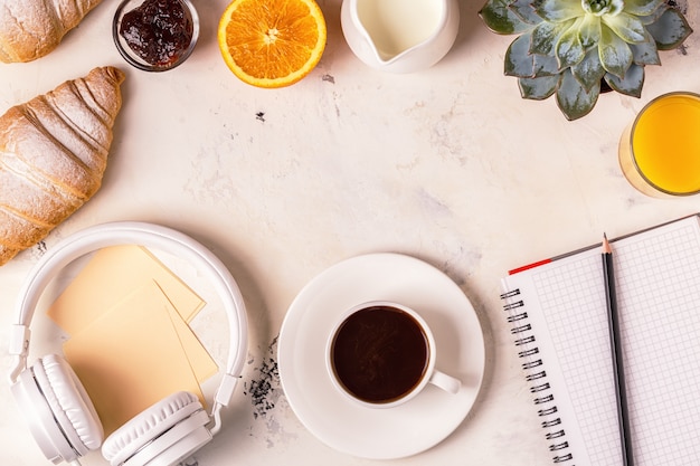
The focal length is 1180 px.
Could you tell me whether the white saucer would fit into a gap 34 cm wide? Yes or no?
Yes

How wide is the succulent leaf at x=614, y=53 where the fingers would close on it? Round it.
2 cm

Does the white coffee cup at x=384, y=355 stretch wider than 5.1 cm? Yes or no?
Yes

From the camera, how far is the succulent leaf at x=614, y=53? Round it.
79 cm

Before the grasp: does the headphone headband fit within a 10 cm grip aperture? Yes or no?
No

